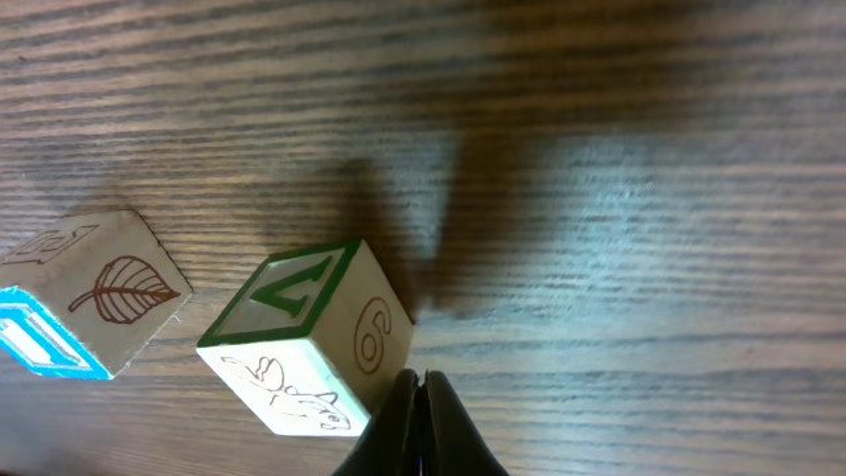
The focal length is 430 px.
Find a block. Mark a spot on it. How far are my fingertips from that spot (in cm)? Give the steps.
Where the fingertips would meet: pixel (418, 393), depth ~ 9.5 cm
Block: pixel (95, 288), depth ~ 10.0 cm
Ahead = object depth - fingertip depth = 10.0 - 9.5 = 0.5 cm
Right of the fingertips ~ -7.6 cm
Down from the fingertips ~ -2.2 cm
Total distance = sqrt(ahead**2 + right**2 + down**2) = sqrt(0.5**2 + (-7.6)**2 + (-2.2)**2) = 7.9 cm
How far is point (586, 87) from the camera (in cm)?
6.8
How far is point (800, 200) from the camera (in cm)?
7.0
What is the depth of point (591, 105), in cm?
7.0
